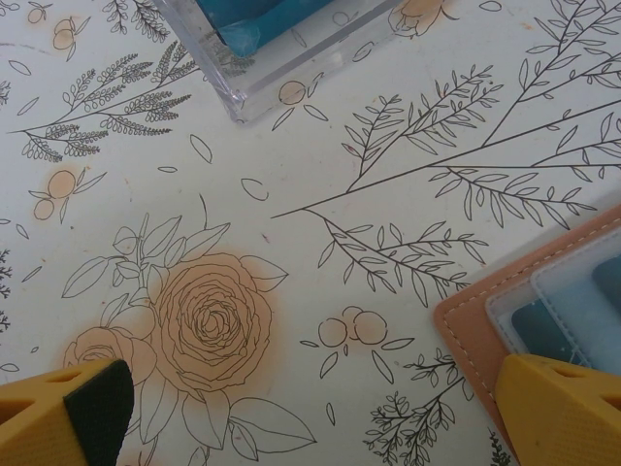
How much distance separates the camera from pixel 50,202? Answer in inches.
I'd say 5.4 in.
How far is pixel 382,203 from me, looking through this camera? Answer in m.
0.112 m or so.
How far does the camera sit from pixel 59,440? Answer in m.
I'd say 0.070 m.
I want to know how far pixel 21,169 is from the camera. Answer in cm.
Estimated at 14.4 cm.
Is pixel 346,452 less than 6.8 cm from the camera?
No.
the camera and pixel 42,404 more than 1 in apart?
Yes.
